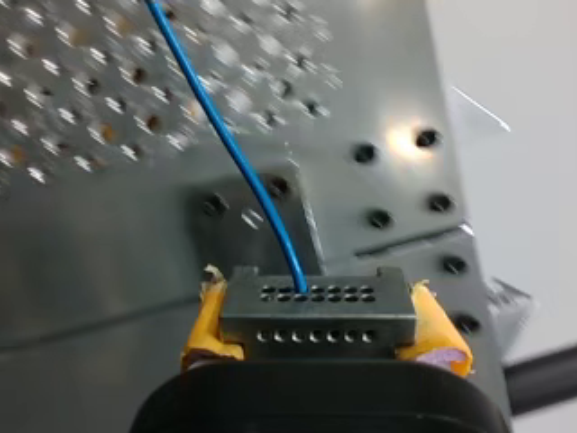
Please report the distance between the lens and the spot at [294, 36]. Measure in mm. 238 mm
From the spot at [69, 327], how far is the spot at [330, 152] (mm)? 141 mm
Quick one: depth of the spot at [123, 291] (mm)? 246 mm
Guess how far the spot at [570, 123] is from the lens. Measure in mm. 272 mm
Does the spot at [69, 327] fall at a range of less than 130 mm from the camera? no
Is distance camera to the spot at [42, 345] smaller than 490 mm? yes
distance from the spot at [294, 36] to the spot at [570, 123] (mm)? 147 mm
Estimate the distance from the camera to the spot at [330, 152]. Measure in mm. 246 mm
